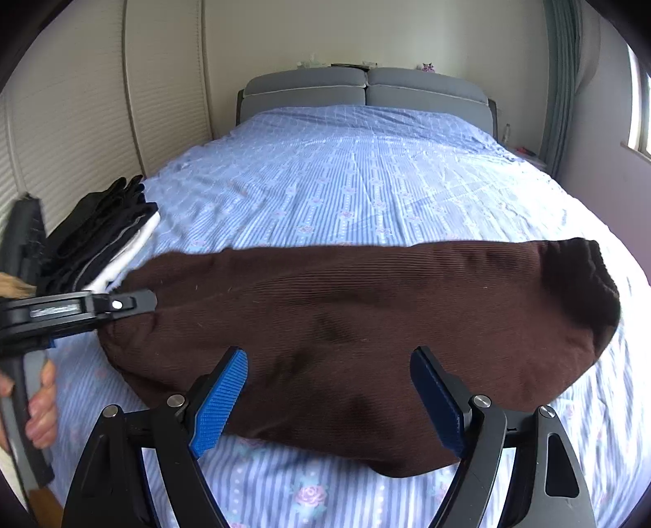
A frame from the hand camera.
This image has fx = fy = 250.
Guess how far the bed seen at (346,182) is from the lens.
47.9 cm
Guess how far the grey headboard seen at (366,91) is from the lens.
142.3 cm
Guess how far the spot at (461,308) is from the lens.
20.2 cm
Guess how far the spot at (520,132) is from the lens.
145.4 cm
Guess how far the spot at (537,214) is from the lens.
40.7 cm
Guess how far the spot at (462,180) is from the lens.
52.1 cm
What's the depth of the spot at (231,152) in this frame?
79.8 cm
Checking: how far is the spot at (467,340) from my camera right now?
17.7 cm
